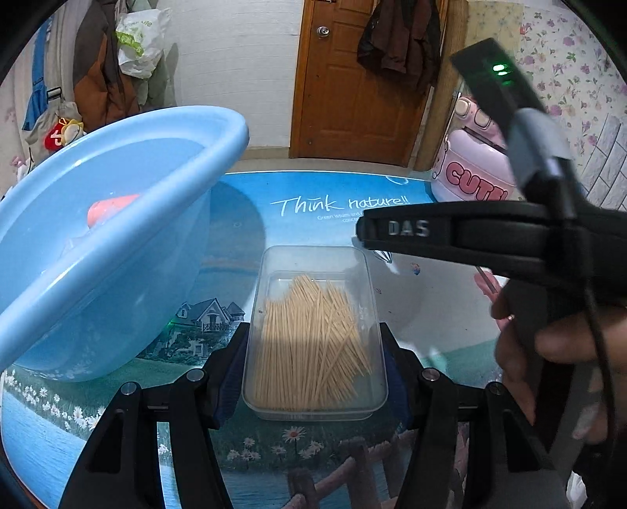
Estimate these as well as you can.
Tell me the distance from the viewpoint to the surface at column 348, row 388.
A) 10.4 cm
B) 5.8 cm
A)
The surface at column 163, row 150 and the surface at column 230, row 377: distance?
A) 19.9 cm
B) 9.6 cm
A)
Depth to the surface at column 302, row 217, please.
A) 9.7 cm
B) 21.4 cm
B)
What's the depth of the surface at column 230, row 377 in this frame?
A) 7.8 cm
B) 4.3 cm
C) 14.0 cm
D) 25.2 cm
A)
